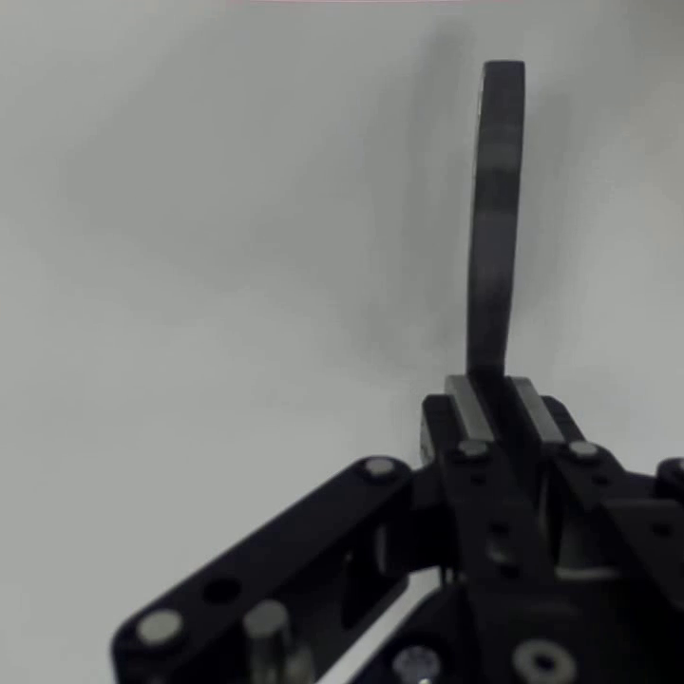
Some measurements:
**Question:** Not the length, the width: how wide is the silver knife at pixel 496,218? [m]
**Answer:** 0.011 meters

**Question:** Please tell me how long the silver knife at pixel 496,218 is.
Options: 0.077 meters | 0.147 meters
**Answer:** 0.077 meters

